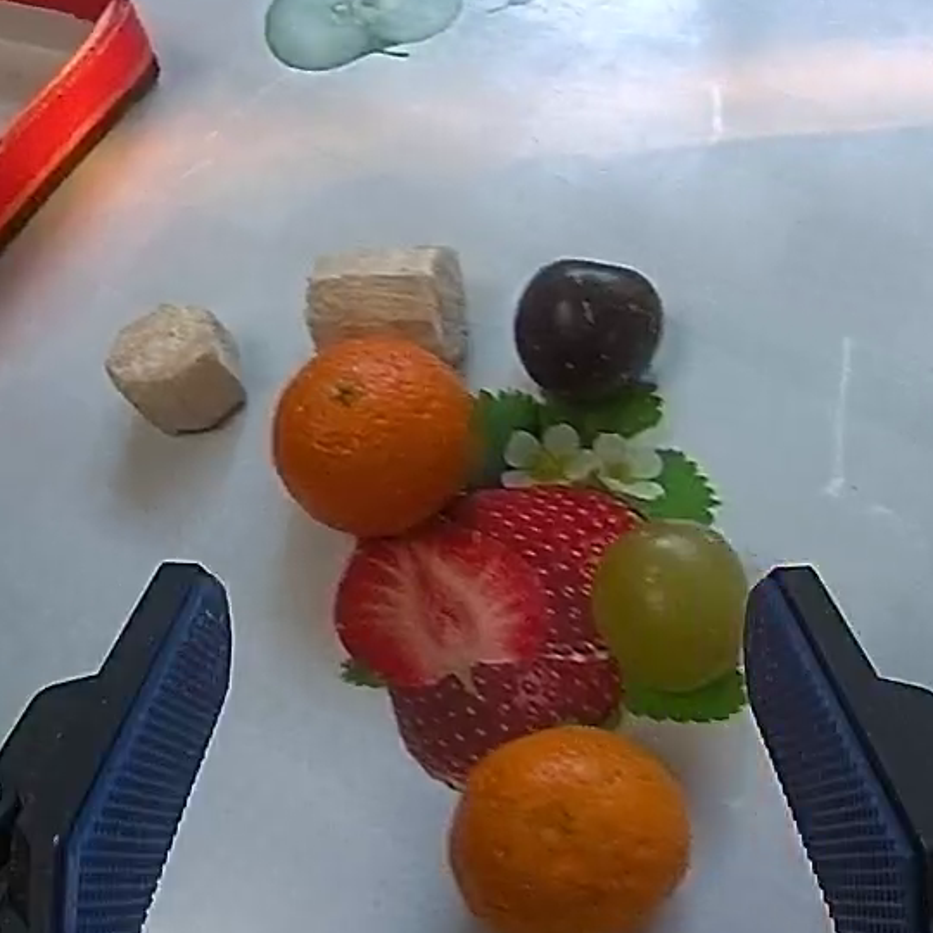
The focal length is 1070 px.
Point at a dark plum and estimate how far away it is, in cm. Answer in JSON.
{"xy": [588, 327], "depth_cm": 19.4}
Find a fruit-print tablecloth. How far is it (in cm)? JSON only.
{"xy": [800, 90], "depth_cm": 25.4}
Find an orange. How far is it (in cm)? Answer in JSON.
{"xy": [571, 837], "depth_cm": 13.1}
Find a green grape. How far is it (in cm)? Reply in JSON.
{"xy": [671, 603], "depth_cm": 15.9}
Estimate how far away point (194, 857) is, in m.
0.160
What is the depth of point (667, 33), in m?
0.275
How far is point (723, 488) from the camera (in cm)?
19.2
